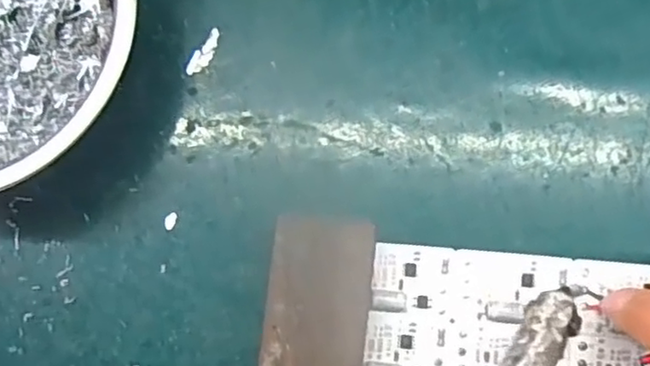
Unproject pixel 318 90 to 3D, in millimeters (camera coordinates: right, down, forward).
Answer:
(-4, -35, 252)

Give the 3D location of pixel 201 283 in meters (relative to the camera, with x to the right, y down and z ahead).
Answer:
(-0.047, 0.038, 0.239)

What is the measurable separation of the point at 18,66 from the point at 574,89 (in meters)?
0.210

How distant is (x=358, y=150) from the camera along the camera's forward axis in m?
0.247

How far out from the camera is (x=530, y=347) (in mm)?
182

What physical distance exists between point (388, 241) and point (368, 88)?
5.9 cm

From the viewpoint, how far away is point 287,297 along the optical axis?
22.1 centimetres

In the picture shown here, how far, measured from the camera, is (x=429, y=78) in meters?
0.252

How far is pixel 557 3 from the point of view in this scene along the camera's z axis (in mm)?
256

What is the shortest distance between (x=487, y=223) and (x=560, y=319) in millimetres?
56

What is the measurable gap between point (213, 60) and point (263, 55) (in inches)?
0.76

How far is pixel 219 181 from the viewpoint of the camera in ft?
0.804

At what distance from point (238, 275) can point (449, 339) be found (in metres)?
0.079

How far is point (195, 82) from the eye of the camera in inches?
9.86

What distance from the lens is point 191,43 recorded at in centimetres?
25.3

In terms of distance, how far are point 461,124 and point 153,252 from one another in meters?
0.125

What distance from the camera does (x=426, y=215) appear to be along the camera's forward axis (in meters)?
0.243

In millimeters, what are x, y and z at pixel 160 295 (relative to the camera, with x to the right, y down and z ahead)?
(-63, 43, 238)
